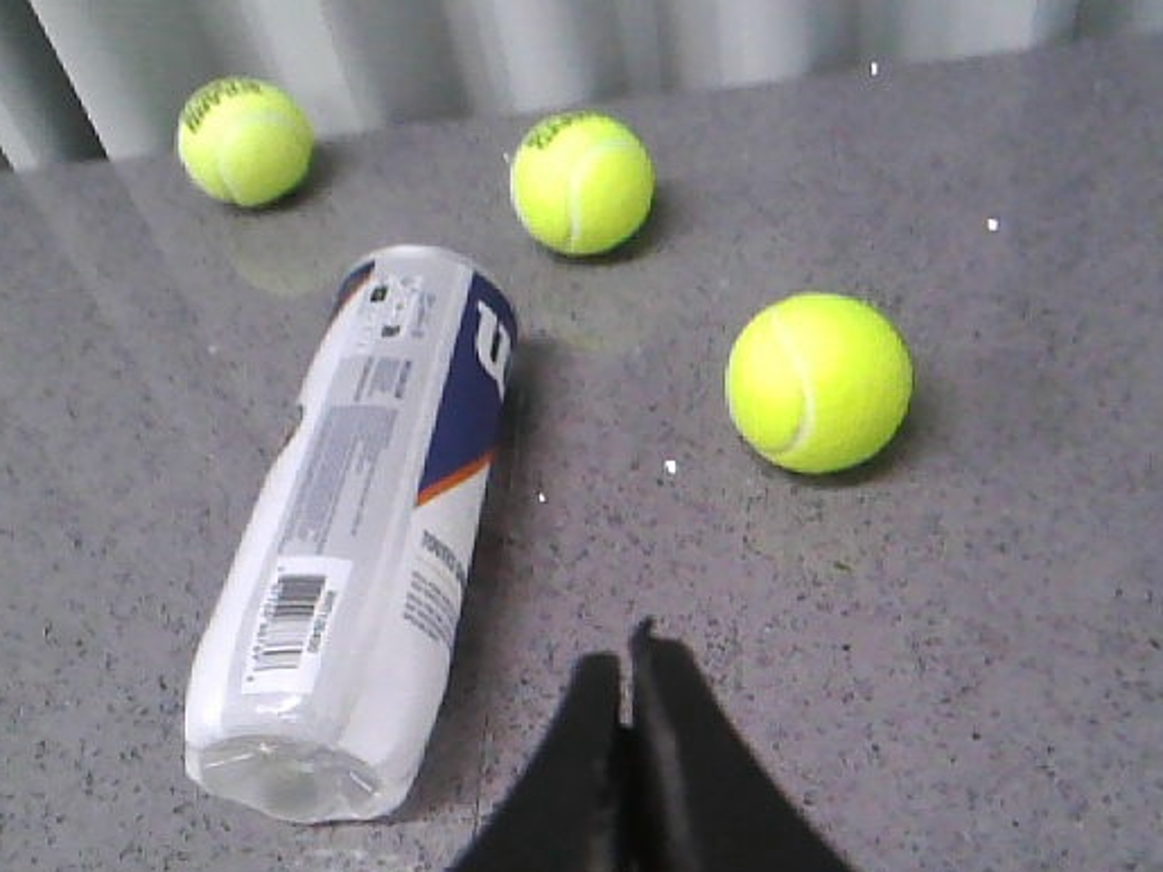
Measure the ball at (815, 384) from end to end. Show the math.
Physical size ~ 6.5 cm
Edges: (726, 384), (911, 384)
Size in the image = 911 - 726 = 185 px
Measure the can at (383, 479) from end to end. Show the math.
Physical size ~ 21.1 cm
Edges: (273, 813), (458, 256)
Size in the image = sqrt((458 - 273)**2 + (813 - 256)**2) = 587 px
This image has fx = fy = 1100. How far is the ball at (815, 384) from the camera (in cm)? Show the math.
Distance = focal length * physical size / size in the image = 1100 * 6.5 / 185 = 38.6 cm
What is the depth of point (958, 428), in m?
0.421
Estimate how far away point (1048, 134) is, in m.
0.556
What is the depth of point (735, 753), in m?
0.091
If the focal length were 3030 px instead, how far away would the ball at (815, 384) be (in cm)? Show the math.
Distance = focal length * physical size / size in the image = 3030 * 6.5 / 185 = 106.5 cm
